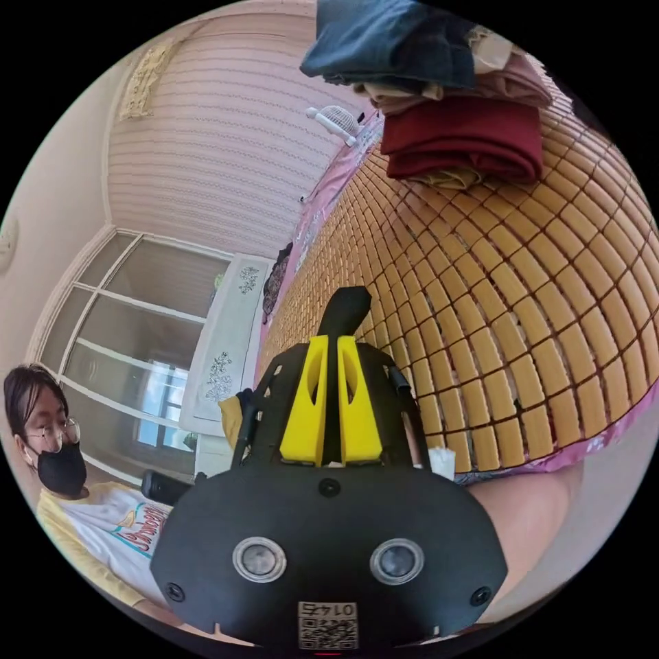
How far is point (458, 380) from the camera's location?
6.47 inches

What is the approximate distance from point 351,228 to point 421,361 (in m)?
0.442

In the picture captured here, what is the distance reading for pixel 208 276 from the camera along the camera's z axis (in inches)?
89.99

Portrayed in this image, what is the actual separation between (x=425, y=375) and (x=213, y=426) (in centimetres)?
163.2

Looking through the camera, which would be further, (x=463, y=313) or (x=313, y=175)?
(x=313, y=175)

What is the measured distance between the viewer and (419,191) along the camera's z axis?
0.262m

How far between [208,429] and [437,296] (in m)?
1.698

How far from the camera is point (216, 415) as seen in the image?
4.272 ft

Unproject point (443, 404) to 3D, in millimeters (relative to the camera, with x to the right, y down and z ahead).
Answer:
(116, 72, 173)

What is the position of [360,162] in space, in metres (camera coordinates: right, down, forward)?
(0.117, -0.696, 0.585)

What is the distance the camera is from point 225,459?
1.251 meters

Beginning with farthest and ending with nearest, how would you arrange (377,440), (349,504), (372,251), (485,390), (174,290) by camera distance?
1. (174,290)
2. (372,251)
3. (485,390)
4. (377,440)
5. (349,504)

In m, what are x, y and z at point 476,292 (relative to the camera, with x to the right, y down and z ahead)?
(0.149, -0.045, 0.162)

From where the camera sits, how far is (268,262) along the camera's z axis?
227.5cm

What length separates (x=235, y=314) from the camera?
71.05 inches

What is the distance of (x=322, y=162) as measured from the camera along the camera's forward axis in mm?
1384

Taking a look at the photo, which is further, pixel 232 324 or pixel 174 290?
pixel 174 290

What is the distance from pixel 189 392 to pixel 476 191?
1.872 meters

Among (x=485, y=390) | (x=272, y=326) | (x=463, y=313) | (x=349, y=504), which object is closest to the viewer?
(x=349, y=504)

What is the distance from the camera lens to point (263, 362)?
1331 millimetres

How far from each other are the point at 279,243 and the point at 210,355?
1514mm

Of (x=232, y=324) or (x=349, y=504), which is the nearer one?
(x=349, y=504)

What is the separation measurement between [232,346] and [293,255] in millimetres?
966
